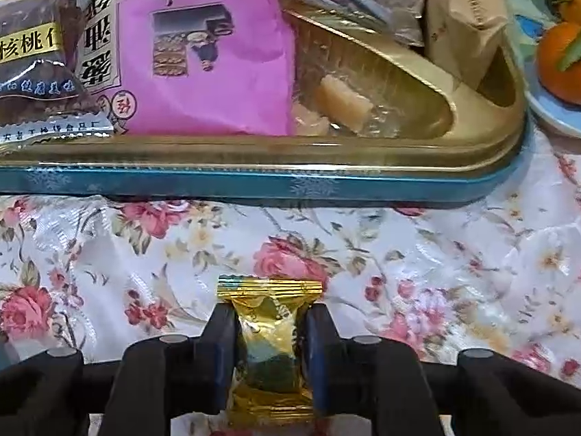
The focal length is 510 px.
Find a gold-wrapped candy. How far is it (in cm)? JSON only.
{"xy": [270, 392], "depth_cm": 14.4}
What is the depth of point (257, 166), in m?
0.179
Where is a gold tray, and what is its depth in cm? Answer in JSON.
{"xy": [453, 132], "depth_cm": 18.2}
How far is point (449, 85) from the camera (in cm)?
18.6
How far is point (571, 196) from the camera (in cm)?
19.5
